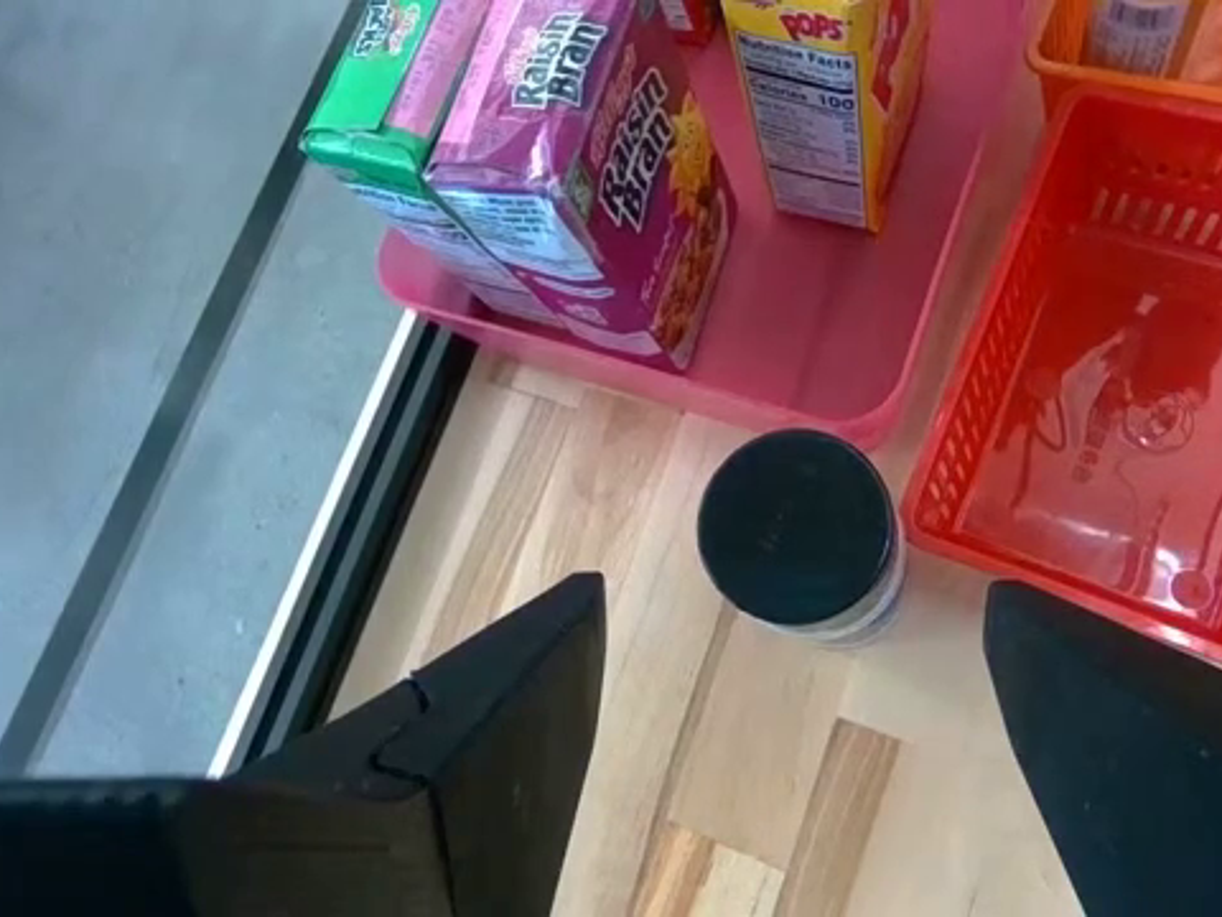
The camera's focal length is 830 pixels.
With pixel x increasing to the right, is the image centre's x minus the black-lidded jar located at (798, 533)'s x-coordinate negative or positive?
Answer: negative
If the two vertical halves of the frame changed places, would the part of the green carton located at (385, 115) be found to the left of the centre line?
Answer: no
